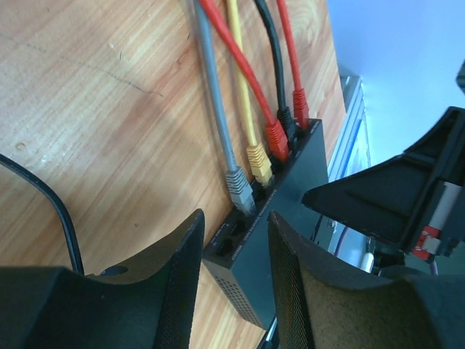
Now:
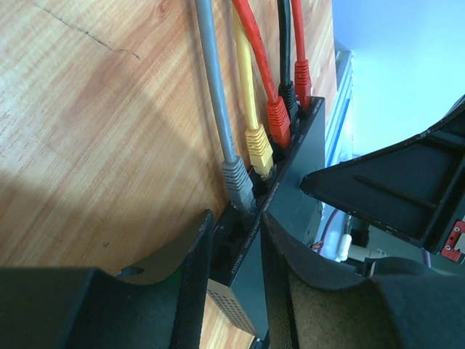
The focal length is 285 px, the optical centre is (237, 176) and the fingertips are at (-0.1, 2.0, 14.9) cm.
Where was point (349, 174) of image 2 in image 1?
[342, 190]
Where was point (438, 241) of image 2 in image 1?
[410, 242]
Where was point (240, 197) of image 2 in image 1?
[240, 200]
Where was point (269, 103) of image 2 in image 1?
[268, 125]
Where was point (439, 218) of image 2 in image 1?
[413, 225]
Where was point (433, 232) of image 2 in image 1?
[407, 236]
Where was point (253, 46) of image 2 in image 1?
[250, 82]
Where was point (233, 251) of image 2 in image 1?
[235, 243]
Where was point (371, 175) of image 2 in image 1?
[360, 190]
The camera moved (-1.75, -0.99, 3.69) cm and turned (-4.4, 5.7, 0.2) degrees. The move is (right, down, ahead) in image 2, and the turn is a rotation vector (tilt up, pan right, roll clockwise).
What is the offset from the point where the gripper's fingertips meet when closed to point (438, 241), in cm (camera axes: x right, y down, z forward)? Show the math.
Match in image 1: (410, 242)
Lens distortion: small
With the camera's turn undone = (410, 242) rotated by (4.4, -5.7, -0.2) degrees = (371, 216)
Disparity in x = 371 - 438 = -67 px
Pixels from centre = 371 - 237 = 134 px
Depth = (focal length · move right - pixels from centre · move ahead) / disparity = (285 · (-1.75) - 134 · 3.69) / (-67) = (-498.75 - 494.46) / (-67) = -993.21 / (-67) = 14.8 cm
Right of the camera ≈ 10.6 cm
Down from the camera ≈ 3.4 cm
From the fingertips = (right, down, depth) - fingertips = (10.6, 3.4, 14.8) - (-0.1, 2.0, 14.9) = (10.7, 1.4, -0.1) cm
Would the fingertips close on that exact spot? no
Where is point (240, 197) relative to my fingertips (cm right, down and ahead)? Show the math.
Match in image 1: (240, 200)
Lens distortion: small
With the camera's turn undone = (240, 200) rotated by (4.4, -5.7, -0.2) degrees = (212, 178)
Disparity in x = 212 - 240 = -28 px
Pixels from centre = 212 - 237 = -25 px
Depth = (focal length · move right - pixels from centre · move ahead) / disparity = (285 · (-1.75) - (-25) · 3.69) / (-28) = (-498.75 - (-92.25)) / (-28) = -406.5 / (-28) = 14.5 cm
Right of the camera = (x - centre x) · depth / focal length = (240 - 237) · 14.5 / 285 = 0.2 cm
Down from the camera = (y - centre y) · depth / focal length = (197 - 176) · 14.5 / 285 = 1.1 cm
From the fingertips = (right, down, depth) - fingertips = (0.2, 1.1, 14.5) - (-0.1, 2.0, 14.9) = (0.3, -0.9, -0.4) cm
Would the fingertips close on that exact spot? yes
